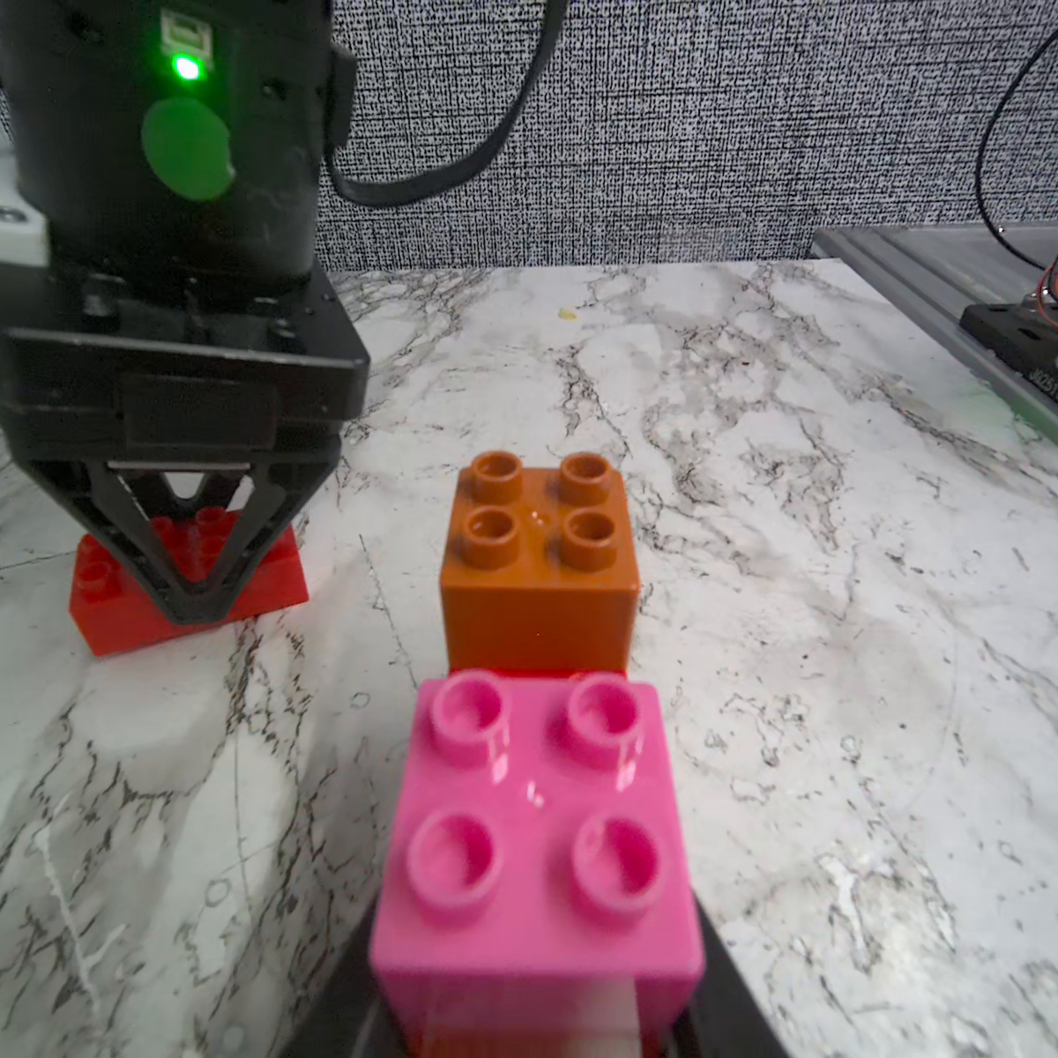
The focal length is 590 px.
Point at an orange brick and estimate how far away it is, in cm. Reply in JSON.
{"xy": [541, 567], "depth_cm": 9.0}
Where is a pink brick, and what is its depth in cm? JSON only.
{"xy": [535, 923], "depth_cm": 5.9}
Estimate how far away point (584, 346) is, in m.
0.31
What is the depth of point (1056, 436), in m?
0.26
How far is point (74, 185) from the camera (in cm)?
11.1
